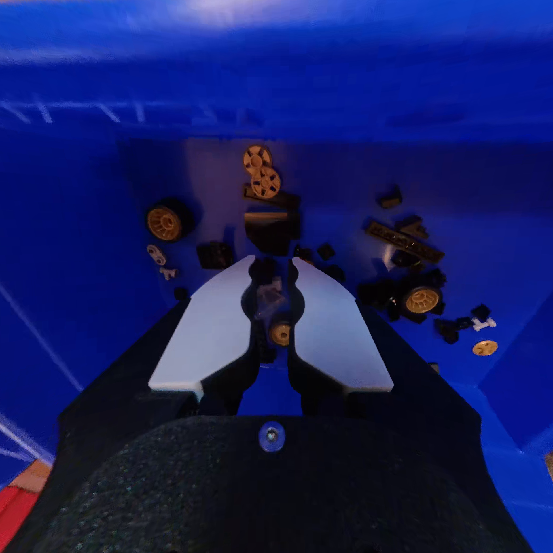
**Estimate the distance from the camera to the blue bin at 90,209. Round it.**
Approx. 12cm

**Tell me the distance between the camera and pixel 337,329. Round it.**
Approx. 8cm

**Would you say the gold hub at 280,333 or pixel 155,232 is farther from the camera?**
The gold hub at 280,333

